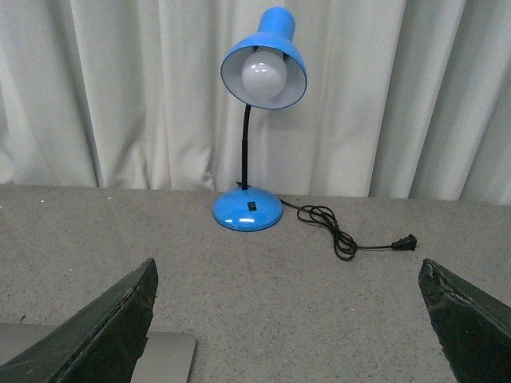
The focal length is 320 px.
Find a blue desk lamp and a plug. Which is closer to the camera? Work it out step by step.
Blue desk lamp: at (263, 72), depth ≈ 41.0 cm
Plug: at (405, 243), depth ≈ 53.4 cm
Depths: 41.0 < 53.4
Closer to the camera: blue desk lamp
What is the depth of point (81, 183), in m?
0.718
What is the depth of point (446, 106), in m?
0.617
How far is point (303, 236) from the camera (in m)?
0.572
